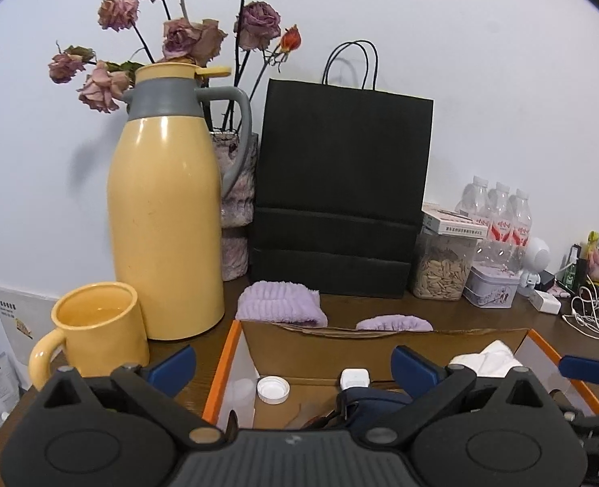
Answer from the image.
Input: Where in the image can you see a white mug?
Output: not in view
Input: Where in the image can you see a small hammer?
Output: not in the image
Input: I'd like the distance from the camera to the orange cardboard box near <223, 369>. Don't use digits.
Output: one hundred eighty-eight millimetres
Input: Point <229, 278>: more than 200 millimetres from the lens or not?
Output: yes
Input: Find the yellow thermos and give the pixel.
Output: <165, 212>
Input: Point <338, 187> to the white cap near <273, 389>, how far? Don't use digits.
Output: three hundred millimetres
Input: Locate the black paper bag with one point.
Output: <342, 187>
